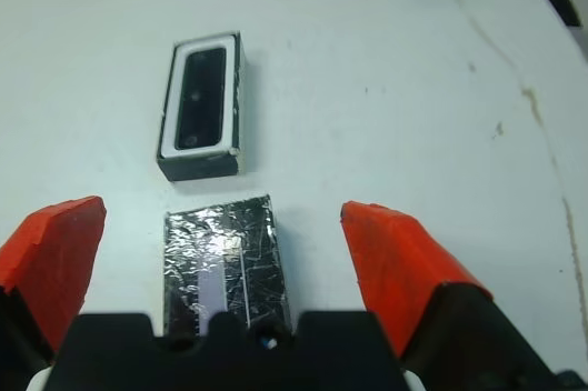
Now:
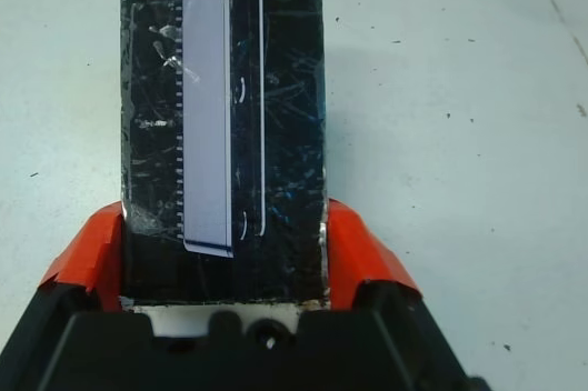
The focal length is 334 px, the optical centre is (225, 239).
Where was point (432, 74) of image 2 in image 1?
[360, 63]
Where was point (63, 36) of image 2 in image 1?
[113, 82]
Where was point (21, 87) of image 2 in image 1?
[90, 117]
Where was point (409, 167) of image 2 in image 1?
[341, 125]
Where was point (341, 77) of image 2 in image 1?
[294, 76]
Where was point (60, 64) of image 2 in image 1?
[112, 100]
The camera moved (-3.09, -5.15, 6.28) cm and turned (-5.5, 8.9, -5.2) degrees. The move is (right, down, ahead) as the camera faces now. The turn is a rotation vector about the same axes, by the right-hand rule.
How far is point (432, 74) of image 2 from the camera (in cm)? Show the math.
Match in image 1: (360, 63)
Lens distortion: small
Corrected for the turn = (360, 63) rotated by (5.5, -8.9, 5.2) degrees = (325, 42)
Shift in x = 325 − 432 = -107 px
Pixels from centre = 325 − 225 = 100 px
Depth = (focal length × move right − pixels from centre × move ahead) ÷ shift = (334 × (-3.09) − 100 × 6.28) ÷ (-107) = (-1032.06 − 628) ÷ (-107) = -1660.06 ÷ (-107) = 15.5 cm
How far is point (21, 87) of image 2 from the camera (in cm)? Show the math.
Match in image 1: (90, 117)
Lens distortion: small
Corrected for the turn = (90, 117) rotated by (5.5, -8.9, 5.2) degrees = (32, 52)
Shift in y = 52 − 87 = -35 px
Pixels from centre = 52 − 239 = -187 px
Depth = (focal length × move down − pixels from centre × move ahead) ÷ shift = (334 × (-5.15) − (-187) × 6.28) ÷ (-35) = (-1720.1 − (-1174.36)) ÷ (-35) = -545.74 ÷ (-35) = 15.6 cm
